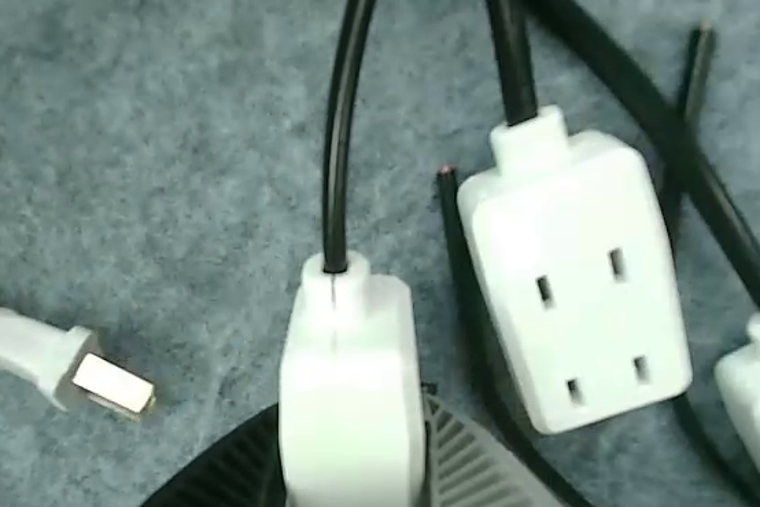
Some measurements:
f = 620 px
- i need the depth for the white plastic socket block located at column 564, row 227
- Around 3.9 in.
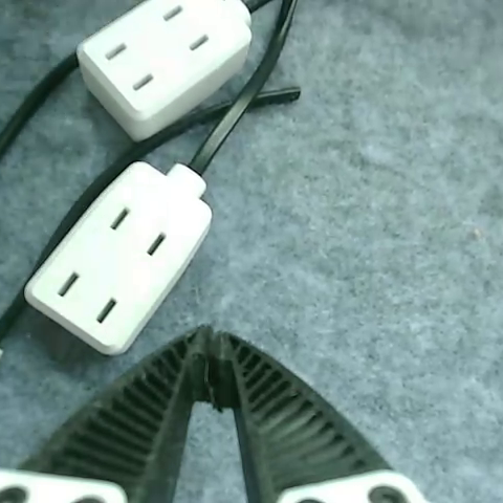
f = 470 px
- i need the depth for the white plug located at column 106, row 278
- Around 4.8 in.
